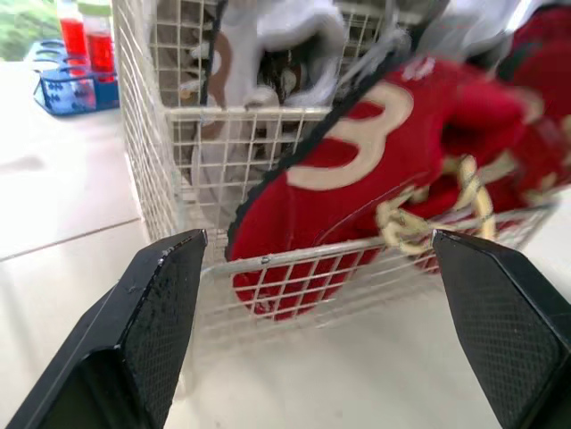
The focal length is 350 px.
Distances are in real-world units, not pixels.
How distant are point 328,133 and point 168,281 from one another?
0.089 metres

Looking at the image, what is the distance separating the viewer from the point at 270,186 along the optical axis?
146 mm

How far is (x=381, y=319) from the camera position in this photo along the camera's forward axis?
0.248 metres

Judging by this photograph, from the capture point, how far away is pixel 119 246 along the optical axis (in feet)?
0.861

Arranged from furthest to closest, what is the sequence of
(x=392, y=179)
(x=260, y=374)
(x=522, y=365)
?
(x=260, y=374)
(x=392, y=179)
(x=522, y=365)

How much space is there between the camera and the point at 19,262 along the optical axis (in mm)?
240

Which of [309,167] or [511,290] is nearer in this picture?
[511,290]

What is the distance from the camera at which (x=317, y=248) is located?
0.512ft

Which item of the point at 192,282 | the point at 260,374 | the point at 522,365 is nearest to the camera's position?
the point at 522,365

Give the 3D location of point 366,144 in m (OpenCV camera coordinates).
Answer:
(0.030, -0.027, 0.138)

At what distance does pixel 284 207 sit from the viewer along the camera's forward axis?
0.492 feet

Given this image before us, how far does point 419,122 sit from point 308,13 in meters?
0.066

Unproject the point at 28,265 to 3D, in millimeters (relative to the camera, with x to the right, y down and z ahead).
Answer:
(-180, 36, 238)

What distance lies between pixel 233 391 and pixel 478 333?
15.4cm

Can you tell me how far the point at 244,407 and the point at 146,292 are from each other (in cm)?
15.2

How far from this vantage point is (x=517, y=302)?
0.065m

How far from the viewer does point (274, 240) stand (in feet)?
0.513

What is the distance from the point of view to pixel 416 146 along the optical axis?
0.135 m

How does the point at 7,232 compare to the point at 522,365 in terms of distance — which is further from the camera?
the point at 7,232

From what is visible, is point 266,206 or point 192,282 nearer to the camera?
point 192,282

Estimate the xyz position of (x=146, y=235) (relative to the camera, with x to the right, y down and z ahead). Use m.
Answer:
(-0.112, 0.017, 0.276)

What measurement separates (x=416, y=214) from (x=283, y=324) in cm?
12.0

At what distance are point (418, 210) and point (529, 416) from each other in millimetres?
100
